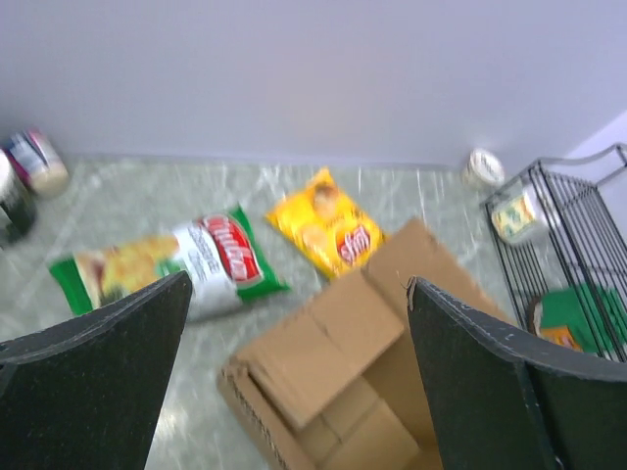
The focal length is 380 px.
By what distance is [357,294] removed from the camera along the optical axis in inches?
17.20

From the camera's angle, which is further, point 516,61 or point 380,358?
point 516,61

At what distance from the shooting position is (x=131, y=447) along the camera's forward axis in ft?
0.338

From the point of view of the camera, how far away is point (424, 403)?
1.643ft

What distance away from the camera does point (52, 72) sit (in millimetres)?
482

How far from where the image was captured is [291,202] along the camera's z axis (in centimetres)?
67.5

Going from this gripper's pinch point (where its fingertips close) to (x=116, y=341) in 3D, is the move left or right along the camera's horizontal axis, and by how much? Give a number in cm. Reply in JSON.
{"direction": "left", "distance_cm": 4.3}

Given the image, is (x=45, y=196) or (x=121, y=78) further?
(x=45, y=196)

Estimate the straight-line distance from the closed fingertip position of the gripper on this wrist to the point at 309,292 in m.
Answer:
0.485

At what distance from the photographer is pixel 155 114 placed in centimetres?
57.8

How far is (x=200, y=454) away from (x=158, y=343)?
0.434 metres

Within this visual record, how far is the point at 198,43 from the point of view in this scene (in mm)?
491

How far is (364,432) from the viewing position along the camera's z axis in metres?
0.548

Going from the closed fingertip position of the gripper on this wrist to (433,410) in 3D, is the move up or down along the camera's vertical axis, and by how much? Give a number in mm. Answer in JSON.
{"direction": "down", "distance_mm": 35}

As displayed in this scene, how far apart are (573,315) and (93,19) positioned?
32.51 inches

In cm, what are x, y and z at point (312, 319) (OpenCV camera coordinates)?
(0.0, 8.6, 40.1)

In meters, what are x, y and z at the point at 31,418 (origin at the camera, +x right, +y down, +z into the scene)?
(-0.049, 0.032, 0.067)

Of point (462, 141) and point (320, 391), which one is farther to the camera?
point (462, 141)

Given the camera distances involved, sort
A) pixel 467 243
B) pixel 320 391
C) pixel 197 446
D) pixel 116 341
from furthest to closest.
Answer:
1. pixel 467 243
2. pixel 197 446
3. pixel 320 391
4. pixel 116 341

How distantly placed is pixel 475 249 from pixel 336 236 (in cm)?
33.4

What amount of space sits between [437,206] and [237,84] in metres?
0.492

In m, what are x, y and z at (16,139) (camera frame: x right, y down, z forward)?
(-0.412, -0.136, 0.527)

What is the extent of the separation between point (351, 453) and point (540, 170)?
62.3 cm

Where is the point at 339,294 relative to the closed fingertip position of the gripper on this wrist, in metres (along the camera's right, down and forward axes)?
(0.036, 0.046, 0.280)

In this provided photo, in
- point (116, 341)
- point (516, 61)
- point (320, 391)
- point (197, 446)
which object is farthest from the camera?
point (516, 61)

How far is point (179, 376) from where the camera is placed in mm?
506
